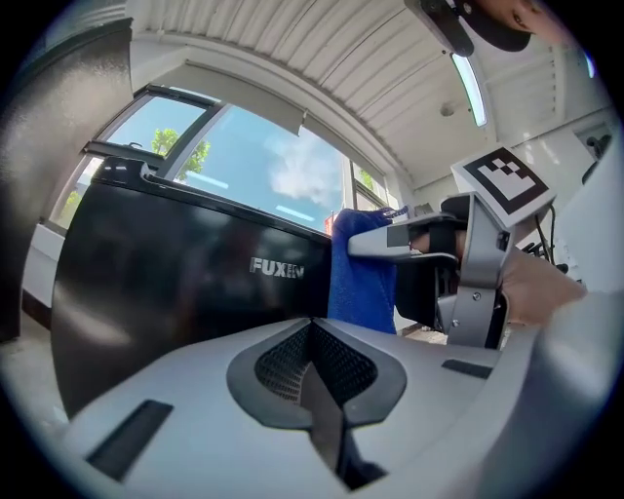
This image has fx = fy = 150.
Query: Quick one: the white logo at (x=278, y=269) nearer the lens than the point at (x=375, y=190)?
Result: yes
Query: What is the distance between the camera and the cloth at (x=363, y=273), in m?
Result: 0.150 m
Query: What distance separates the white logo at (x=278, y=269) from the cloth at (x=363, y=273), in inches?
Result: 3.4 in
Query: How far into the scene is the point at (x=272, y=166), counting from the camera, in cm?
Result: 121.1 cm
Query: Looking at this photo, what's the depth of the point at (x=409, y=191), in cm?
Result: 257.5 cm
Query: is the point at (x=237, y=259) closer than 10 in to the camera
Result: yes
